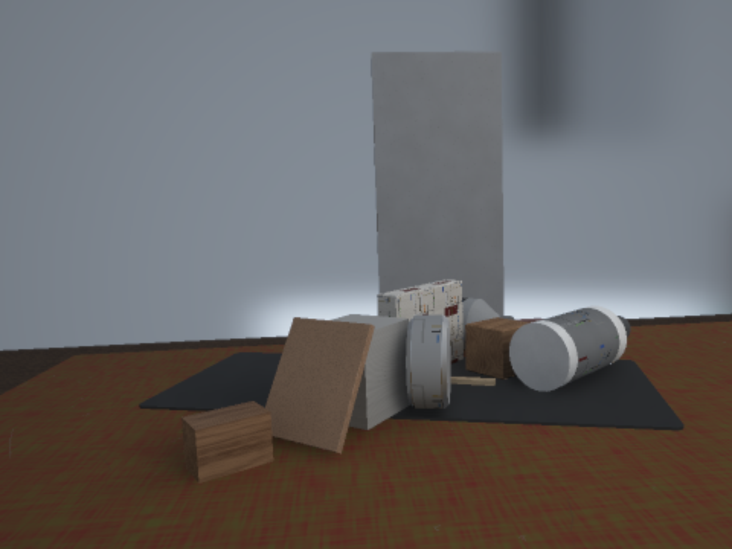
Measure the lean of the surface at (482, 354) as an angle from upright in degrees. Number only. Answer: 0
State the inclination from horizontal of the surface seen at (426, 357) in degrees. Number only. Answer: 71
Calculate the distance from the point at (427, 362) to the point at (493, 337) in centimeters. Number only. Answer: 14.5
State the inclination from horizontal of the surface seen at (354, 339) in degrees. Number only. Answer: 60
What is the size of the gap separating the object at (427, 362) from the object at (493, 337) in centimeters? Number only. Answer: 6.8
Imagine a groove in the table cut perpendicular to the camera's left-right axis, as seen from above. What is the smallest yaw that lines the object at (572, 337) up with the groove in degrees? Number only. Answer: 49
